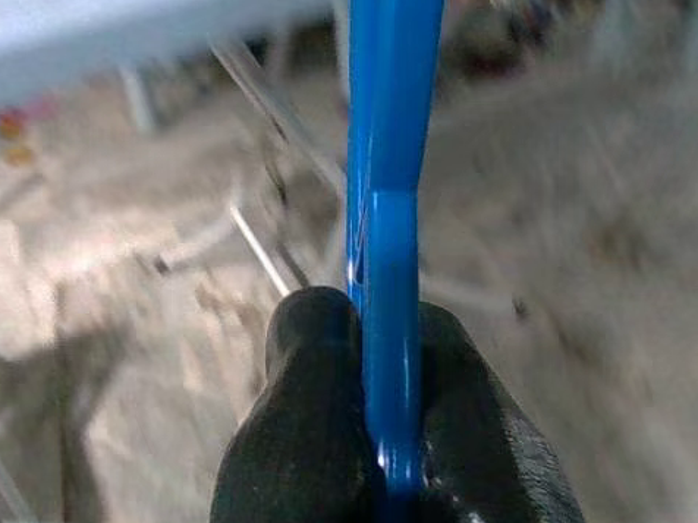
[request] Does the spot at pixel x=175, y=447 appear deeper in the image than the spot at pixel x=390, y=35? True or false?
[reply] true
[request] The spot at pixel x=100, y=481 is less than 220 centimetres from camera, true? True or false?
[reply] true
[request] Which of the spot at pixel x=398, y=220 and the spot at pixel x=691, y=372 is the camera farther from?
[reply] spot at pixel x=691, y=372
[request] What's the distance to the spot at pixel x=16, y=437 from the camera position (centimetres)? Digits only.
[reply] 98.5
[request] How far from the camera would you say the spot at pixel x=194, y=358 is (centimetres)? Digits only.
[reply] 107.4
